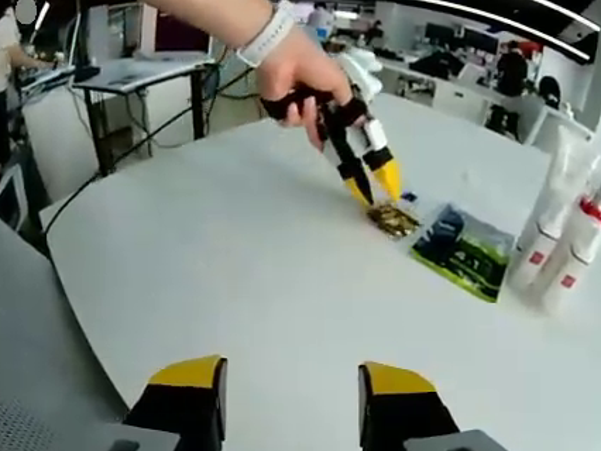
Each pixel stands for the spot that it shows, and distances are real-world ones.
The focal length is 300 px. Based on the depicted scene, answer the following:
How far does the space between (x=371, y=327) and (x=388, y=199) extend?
0.215 m

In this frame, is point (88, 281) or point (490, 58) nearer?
point (88, 281)

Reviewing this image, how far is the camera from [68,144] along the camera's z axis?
1182 millimetres

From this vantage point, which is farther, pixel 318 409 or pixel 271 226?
pixel 271 226

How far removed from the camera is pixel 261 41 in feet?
0.735

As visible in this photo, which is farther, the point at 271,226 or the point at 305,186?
the point at 305,186

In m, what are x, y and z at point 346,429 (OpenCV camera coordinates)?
(0.032, 0.138, 0.166)

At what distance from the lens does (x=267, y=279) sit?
0.893ft

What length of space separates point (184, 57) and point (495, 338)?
806 millimetres

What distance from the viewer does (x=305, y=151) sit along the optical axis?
511mm

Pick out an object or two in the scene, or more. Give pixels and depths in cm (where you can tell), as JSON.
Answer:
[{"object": "round white table", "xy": [244, 282], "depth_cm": 26.7}, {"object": "taller white tube", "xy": [557, 176]}, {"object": "small gold foil packet", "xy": [392, 219], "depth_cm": 36.1}]

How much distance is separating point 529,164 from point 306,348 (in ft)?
2.710

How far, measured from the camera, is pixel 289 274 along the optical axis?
281 mm

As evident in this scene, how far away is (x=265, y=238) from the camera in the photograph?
12.54 inches

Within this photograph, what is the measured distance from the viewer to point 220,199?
0.371m

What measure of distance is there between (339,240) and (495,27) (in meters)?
6.211

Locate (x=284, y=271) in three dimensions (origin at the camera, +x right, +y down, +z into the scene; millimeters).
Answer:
(-15, 44, 283)

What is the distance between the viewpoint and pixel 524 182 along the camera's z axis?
53.6 centimetres
